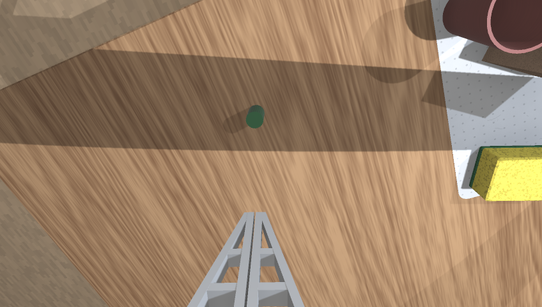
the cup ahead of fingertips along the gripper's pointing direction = 21.8 cm
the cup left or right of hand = Right
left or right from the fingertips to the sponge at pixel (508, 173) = Right
